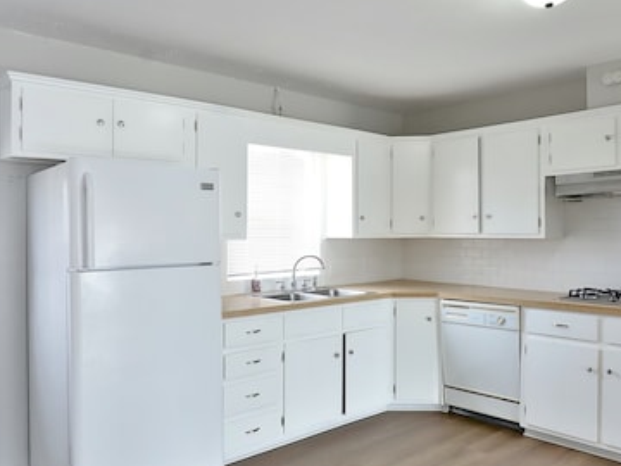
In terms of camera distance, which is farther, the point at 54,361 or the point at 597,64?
the point at 597,64

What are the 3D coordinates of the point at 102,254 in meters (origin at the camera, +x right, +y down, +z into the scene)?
(-0.98, 0.10, 2.74)

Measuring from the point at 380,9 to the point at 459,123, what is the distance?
2311 mm

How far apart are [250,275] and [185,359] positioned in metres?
1.39

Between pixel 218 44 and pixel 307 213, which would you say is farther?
pixel 307 213

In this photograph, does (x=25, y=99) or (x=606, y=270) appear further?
(x=606, y=270)

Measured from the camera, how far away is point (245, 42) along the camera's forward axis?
337 cm

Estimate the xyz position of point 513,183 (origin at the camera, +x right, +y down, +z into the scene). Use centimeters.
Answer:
(149, -36, 414)

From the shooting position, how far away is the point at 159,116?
11.2 feet

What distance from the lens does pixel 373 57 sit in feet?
12.0

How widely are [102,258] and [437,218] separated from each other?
2790mm

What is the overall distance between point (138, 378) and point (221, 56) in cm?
202

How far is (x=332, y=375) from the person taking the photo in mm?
3933

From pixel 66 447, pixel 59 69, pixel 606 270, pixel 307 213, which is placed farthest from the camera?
pixel 307 213

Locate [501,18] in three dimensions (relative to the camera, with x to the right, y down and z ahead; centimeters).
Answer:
(100, -113, 296)

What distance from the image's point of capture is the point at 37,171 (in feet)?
10.8

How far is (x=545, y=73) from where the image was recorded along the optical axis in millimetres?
3969

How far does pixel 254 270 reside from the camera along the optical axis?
4367 millimetres

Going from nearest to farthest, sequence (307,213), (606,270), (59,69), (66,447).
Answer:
1. (66,447)
2. (59,69)
3. (606,270)
4. (307,213)

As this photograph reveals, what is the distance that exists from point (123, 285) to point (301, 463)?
155 centimetres

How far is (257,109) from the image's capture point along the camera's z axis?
4.26 meters

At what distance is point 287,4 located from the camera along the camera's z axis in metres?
2.81

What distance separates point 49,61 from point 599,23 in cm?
306
